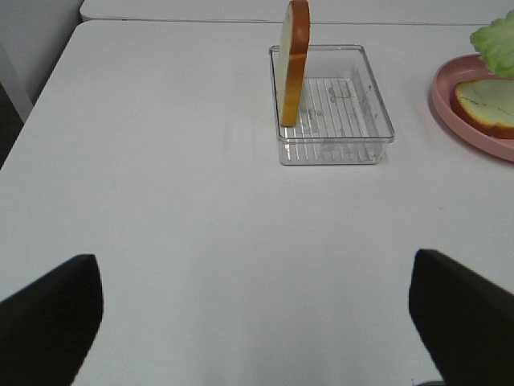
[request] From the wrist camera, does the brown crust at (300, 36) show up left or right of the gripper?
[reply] Confirmed: right.
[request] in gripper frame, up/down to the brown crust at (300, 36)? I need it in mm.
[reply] Just 60 millimeters up.
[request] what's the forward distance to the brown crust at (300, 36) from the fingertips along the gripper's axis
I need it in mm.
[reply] Roughly 362 millimeters ahead of the tips.
